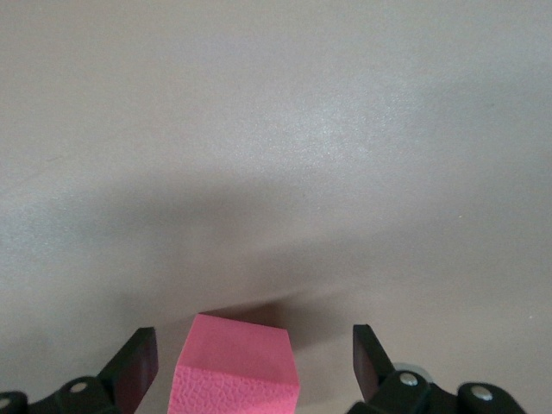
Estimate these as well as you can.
> fingertips to the pink block at (236,366) under 9 mm?
No.
